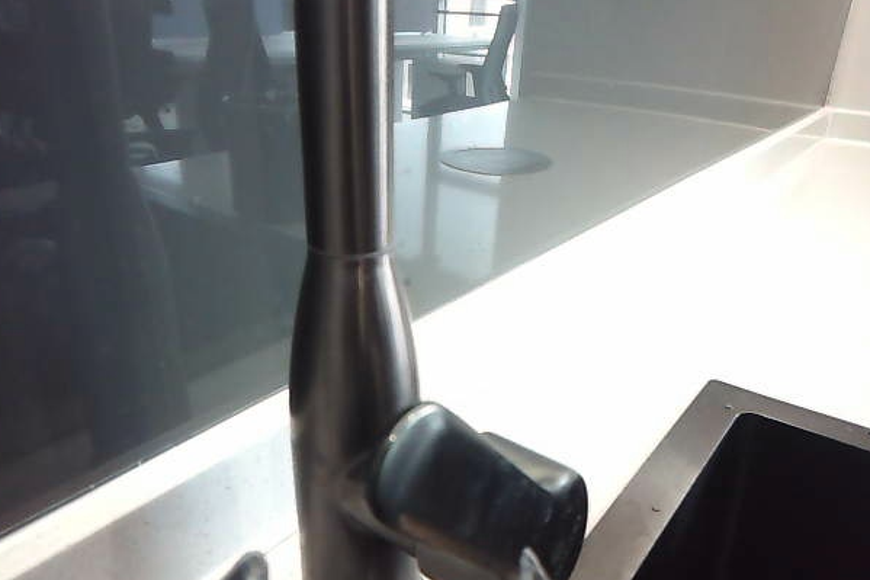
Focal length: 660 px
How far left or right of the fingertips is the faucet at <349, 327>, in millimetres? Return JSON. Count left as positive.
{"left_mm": 21}
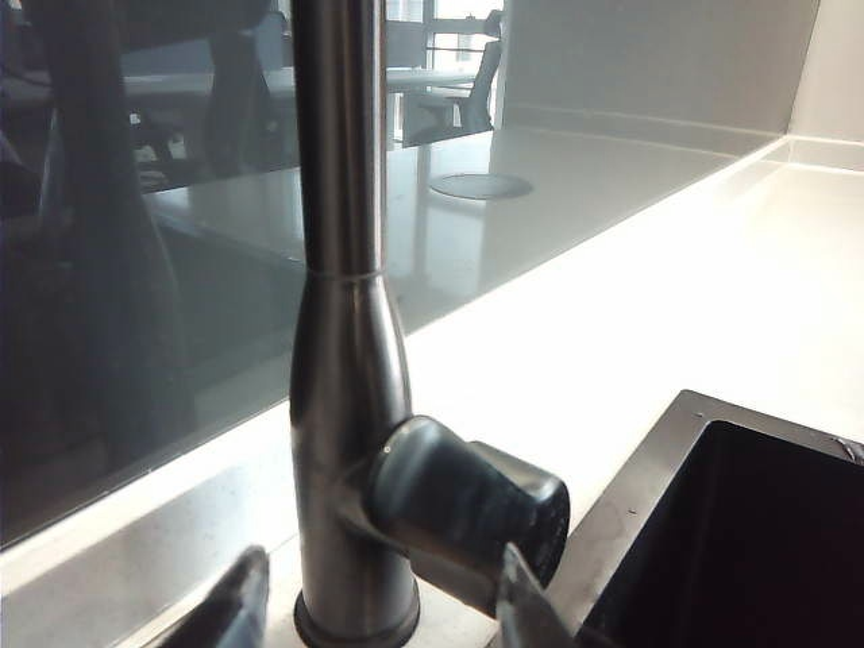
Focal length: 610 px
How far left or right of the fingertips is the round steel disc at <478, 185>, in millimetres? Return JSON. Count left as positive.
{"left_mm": -28}
